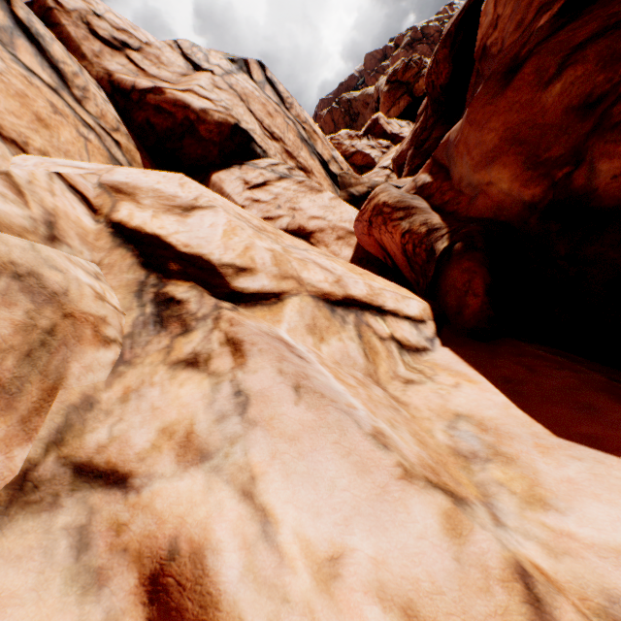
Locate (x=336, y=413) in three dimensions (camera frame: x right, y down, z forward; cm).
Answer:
(24, 97, 292)

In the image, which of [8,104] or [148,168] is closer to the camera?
[8,104]

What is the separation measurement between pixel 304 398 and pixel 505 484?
1903 mm

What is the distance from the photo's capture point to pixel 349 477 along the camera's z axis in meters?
2.46

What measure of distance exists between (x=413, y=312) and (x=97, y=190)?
7.07 m

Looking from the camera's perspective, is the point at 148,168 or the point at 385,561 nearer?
the point at 385,561

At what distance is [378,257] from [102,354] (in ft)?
28.9

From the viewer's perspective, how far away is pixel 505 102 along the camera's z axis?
5855 mm

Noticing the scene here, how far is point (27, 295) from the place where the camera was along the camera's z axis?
321cm

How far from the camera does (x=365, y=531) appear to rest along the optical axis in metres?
2.17

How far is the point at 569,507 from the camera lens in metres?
2.41

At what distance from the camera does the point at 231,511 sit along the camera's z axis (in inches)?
93.3

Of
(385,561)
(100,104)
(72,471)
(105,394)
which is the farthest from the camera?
(100,104)

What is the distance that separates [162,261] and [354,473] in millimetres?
4852

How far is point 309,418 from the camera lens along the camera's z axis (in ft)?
9.59

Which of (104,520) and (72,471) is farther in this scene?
(72,471)

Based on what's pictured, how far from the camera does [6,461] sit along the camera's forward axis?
258cm

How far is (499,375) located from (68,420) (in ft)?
17.3

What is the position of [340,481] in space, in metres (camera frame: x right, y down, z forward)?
(0.23, 1.35, 2.45)

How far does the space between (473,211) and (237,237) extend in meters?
5.43

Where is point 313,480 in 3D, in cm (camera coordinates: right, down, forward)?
(3, 136, 248)

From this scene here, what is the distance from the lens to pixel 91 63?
13062 millimetres

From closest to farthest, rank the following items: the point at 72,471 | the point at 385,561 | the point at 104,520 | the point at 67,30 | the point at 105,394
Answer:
the point at 385,561, the point at 104,520, the point at 72,471, the point at 105,394, the point at 67,30
